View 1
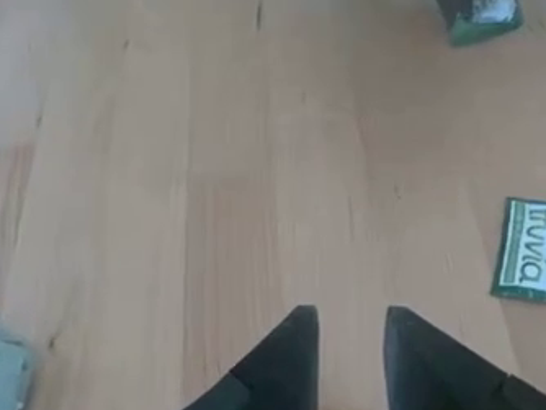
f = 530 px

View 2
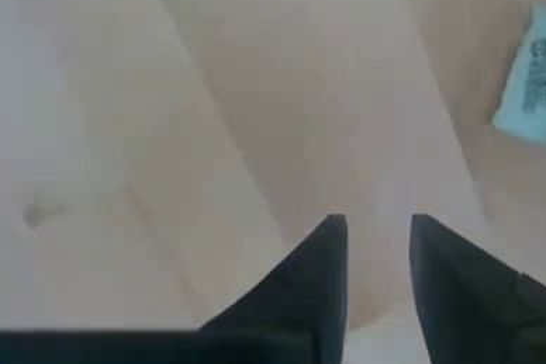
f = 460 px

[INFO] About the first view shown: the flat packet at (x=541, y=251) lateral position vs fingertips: 0.096 m to the right
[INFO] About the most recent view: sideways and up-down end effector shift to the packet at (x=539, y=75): 0.086 m to the right, 0.022 m up
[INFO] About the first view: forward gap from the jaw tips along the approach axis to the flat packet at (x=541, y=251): 0.123 m
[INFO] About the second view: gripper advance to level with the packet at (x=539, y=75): 0.111 m
